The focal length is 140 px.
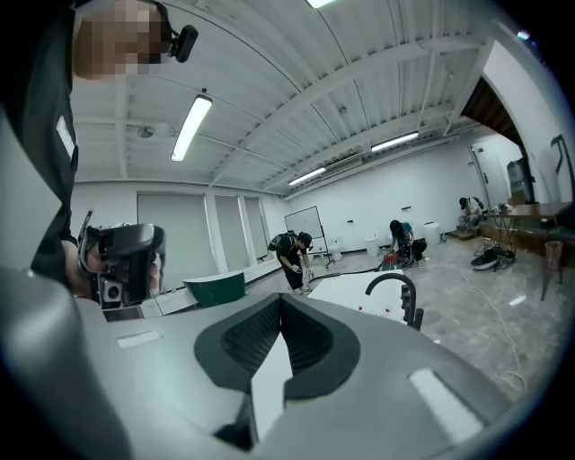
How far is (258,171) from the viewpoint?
3.628m

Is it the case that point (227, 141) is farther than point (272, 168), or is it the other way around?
point (272, 168)

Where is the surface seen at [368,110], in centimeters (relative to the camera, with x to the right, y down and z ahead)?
(156.3, -219.9, 185.5)

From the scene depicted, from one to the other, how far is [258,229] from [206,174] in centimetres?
238.0

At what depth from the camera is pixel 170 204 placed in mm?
2632

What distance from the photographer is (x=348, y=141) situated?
2757mm

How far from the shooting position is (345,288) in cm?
120.7

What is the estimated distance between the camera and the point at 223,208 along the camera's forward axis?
368.9 centimetres

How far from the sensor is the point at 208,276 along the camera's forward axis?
10.048ft

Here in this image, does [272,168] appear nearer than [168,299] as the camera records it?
No

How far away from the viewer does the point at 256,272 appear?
397.4 centimetres

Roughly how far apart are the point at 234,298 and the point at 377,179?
5.222 metres

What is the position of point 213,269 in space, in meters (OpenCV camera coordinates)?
(-1.873, 1.103, 3.188)

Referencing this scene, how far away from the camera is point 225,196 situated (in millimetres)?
3805

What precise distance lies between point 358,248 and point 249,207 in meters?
3.987

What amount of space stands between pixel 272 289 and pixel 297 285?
83.2 cm

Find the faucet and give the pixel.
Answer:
[412,293]
